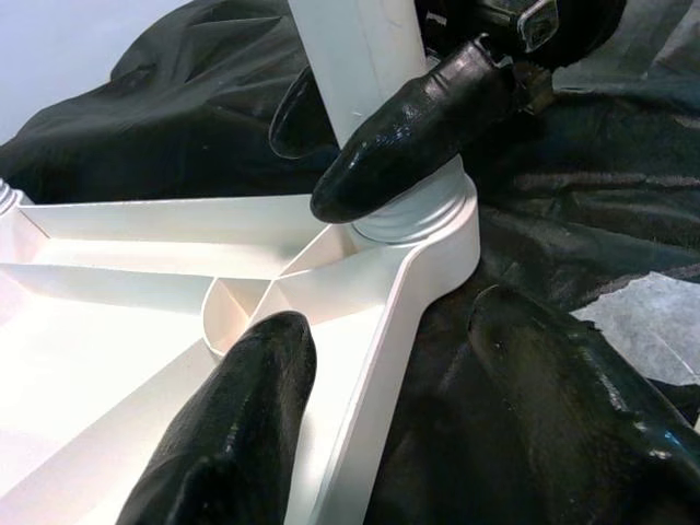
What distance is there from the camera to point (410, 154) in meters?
0.13

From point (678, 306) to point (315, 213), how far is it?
0.439ft

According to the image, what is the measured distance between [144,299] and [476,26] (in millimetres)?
204

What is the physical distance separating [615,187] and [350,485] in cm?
17.0

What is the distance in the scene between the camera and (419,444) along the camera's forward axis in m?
0.15

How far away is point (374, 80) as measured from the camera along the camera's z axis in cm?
13.8

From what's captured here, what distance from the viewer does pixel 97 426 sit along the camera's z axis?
154 mm

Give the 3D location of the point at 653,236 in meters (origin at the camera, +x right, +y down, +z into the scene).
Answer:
(0.123, -0.011, 0.179)

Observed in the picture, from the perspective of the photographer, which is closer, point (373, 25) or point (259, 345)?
point (259, 345)

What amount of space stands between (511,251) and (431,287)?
4.8 centimetres

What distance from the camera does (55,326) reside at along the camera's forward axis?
0.876ft

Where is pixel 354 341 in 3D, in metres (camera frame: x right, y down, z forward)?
(0.001, 0.030, 0.172)

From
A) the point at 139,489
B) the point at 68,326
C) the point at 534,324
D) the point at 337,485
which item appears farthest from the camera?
the point at 68,326

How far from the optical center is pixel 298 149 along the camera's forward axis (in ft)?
0.64

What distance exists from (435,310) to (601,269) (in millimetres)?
68

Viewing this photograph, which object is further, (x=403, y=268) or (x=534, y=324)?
(x=403, y=268)

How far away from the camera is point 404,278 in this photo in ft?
0.51

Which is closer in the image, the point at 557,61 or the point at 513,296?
the point at 513,296

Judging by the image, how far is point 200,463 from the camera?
5.7 cm

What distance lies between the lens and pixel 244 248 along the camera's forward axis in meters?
0.25

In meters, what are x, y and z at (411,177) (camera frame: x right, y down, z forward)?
(0.019, -0.027, 0.139)

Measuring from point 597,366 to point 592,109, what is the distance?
202 mm

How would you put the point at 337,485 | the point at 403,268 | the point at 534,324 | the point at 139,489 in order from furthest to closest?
the point at 403,268 > the point at 337,485 > the point at 534,324 > the point at 139,489
